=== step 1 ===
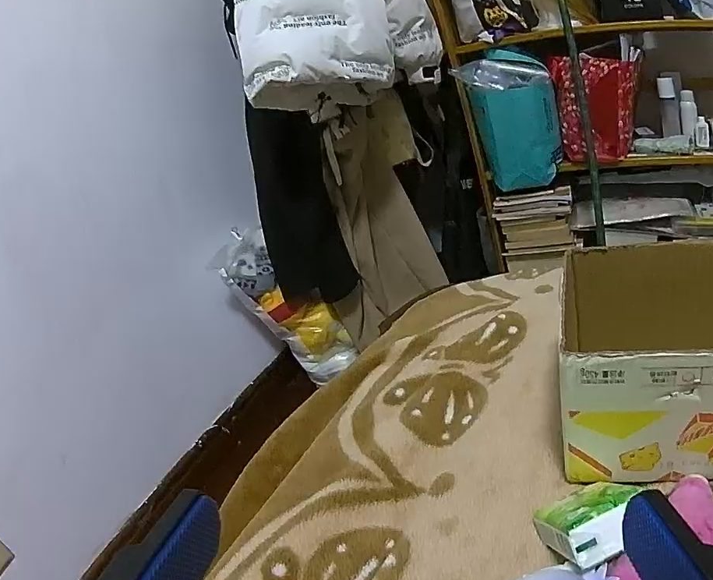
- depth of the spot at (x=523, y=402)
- 39 centimeters
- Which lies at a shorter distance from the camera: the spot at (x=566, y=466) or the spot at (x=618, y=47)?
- the spot at (x=566, y=466)
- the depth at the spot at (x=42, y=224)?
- 87 centimeters
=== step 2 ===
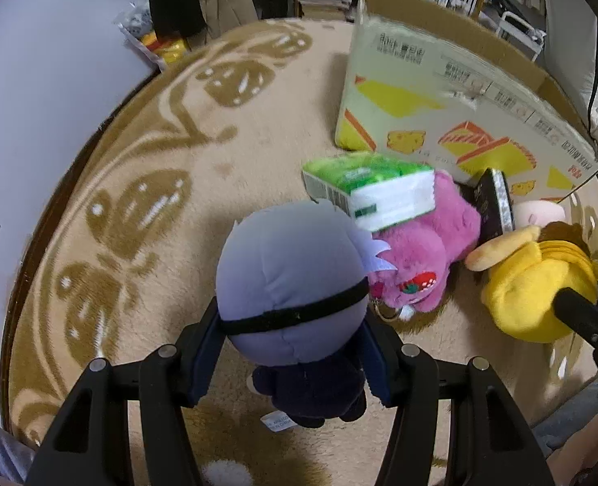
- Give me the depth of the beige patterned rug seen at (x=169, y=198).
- 19 centimeters
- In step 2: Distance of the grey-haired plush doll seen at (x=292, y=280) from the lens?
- 8 centimeters
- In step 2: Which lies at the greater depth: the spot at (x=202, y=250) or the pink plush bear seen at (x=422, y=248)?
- the spot at (x=202, y=250)
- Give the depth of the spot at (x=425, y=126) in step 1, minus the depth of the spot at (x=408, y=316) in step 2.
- 108 centimeters
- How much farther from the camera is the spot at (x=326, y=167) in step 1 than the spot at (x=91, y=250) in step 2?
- 90 centimeters
